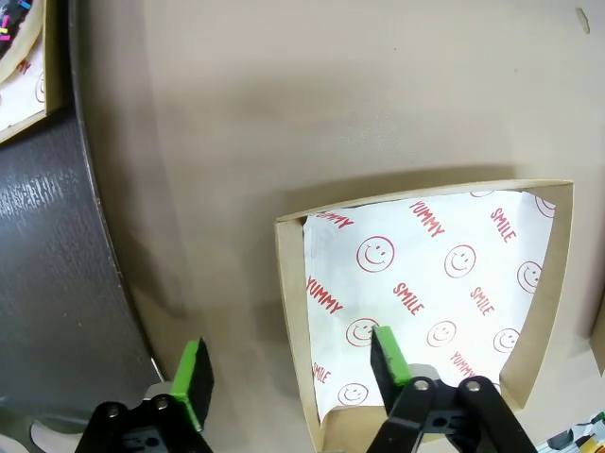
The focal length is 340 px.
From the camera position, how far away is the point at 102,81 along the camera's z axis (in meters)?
0.126

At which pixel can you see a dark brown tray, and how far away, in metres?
(47,282), 0.153 metres

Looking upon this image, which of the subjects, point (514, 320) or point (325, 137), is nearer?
point (325, 137)

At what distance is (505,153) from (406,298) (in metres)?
0.087

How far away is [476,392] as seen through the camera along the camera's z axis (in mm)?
88

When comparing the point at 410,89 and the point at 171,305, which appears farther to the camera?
the point at 171,305

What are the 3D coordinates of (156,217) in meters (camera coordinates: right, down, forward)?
(-0.066, -0.006, 0.146)

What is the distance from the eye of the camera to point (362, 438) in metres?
0.167

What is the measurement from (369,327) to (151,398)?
0.111 m

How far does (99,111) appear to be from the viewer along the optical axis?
0.427 feet

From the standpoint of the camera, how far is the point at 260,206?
5.77 inches

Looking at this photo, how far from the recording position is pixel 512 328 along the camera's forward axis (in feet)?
0.553

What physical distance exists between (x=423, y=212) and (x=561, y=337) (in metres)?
0.151

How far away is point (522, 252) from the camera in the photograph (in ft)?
0.503

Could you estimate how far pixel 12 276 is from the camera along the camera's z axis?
0.495ft

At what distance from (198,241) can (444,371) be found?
0.515 feet

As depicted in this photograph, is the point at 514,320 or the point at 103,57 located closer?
the point at 103,57

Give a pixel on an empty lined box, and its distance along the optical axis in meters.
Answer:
[435,274], 0.158 meters

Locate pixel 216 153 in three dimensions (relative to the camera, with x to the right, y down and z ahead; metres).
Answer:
(-0.036, -0.033, 0.139)
